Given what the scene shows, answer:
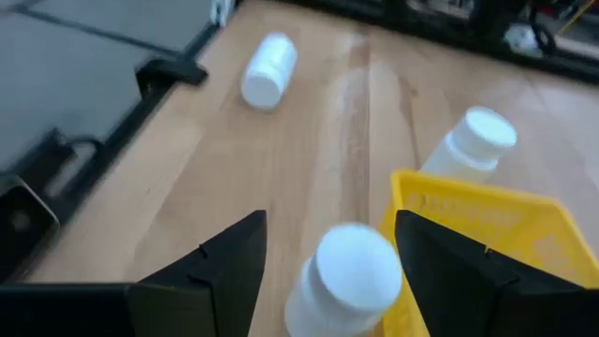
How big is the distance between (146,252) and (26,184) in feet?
0.219

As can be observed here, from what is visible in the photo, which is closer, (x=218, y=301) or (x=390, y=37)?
(x=218, y=301)

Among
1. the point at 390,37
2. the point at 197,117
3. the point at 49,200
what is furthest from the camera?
the point at 390,37

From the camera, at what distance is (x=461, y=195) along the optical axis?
182mm

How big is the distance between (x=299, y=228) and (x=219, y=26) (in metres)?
0.282

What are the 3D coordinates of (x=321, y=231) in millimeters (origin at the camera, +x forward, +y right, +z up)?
(208, 14, -43)

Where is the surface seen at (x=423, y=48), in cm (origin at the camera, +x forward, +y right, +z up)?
(43.3, 17.7, 17.4)

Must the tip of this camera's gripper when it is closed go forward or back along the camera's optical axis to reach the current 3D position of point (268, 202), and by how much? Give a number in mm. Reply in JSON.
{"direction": "forward", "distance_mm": 106}

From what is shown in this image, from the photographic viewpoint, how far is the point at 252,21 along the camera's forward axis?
38.8 centimetres

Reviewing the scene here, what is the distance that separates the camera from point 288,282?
0.596 feet

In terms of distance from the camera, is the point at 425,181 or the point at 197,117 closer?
the point at 425,181

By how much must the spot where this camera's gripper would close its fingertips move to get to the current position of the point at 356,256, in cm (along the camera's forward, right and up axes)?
(1.1, 1.1, -1.6)

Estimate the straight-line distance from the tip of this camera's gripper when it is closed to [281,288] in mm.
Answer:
89

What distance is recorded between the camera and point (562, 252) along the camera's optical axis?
0.172m

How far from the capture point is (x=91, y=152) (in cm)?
21.2

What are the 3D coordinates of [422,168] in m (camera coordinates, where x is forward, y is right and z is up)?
(0.250, 0.101, 0.001)

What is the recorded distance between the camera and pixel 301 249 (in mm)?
197

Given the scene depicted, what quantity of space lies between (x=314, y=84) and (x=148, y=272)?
9.19 inches

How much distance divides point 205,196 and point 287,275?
0.078 meters

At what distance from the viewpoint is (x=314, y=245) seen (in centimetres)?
20.0

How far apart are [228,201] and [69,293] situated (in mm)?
177

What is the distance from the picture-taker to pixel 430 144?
11.54 inches

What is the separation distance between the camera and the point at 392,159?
10.59 inches

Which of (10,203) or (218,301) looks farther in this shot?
(10,203)

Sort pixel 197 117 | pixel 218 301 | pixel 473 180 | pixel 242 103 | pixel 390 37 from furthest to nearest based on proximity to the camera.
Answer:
pixel 390 37 > pixel 242 103 > pixel 197 117 > pixel 473 180 > pixel 218 301

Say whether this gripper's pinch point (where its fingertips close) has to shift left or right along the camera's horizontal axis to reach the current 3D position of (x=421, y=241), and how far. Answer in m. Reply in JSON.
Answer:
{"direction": "right", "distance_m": 0.024}

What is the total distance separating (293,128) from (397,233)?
0.589ft
